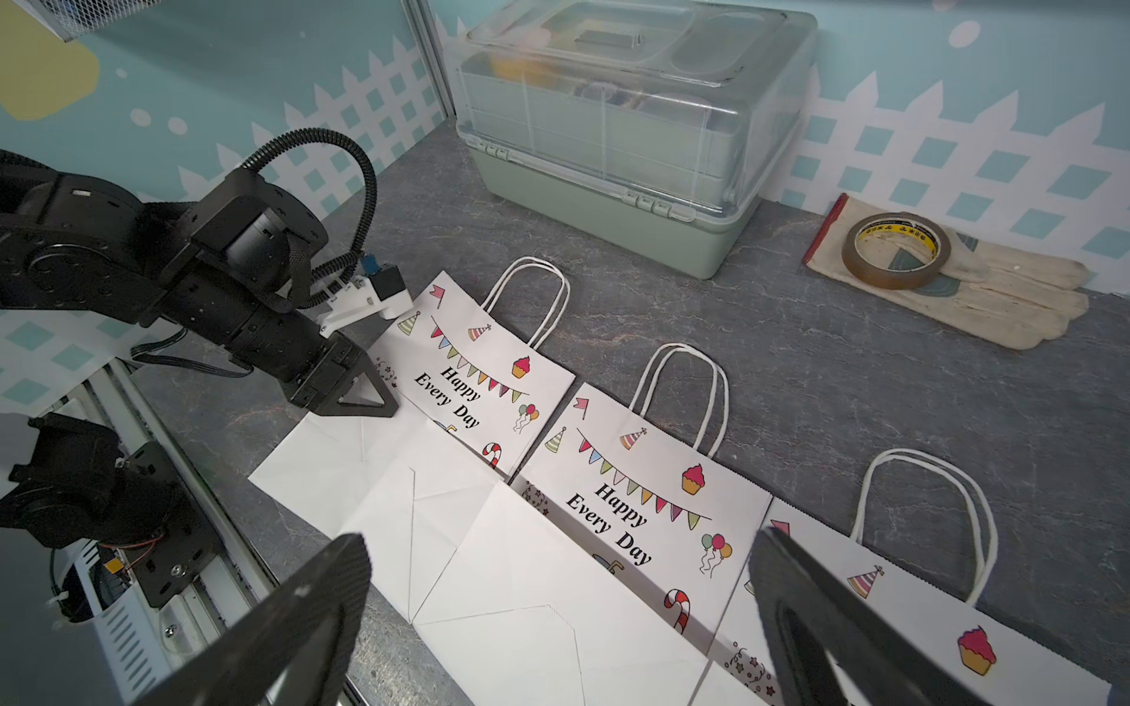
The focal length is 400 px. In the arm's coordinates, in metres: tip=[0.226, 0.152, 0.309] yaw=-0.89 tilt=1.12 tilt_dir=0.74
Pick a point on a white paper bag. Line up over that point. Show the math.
White paper bag: at (480, 380)
Spot straight below the gripper: (603, 637)
Error right in the image ≈ -0.134 m
Error up in the image ≈ 0.241 m
Image right, in the arm's axes = (cos(yaw), sin(yaw)) = (cos(-0.89), sin(-0.89)) = (0.629, -0.777)
Image up, in the arm's axes = (-sin(yaw), cos(yaw)) = (0.777, 0.629)
Move = error right * image right + error up * image up = -0.134 * (0.629, -0.777) + 0.241 * (0.777, 0.629) = (0.103, 0.256) m
New position = tip + move = (0.226, 0.152) + (0.103, 0.256) = (0.329, 0.408) m
Length of the move = sqrt(0.103^2 + 0.256^2) = 0.276 m
Lined up to begin with (within 0.02 m)? 0.276 >= 0.02, so no
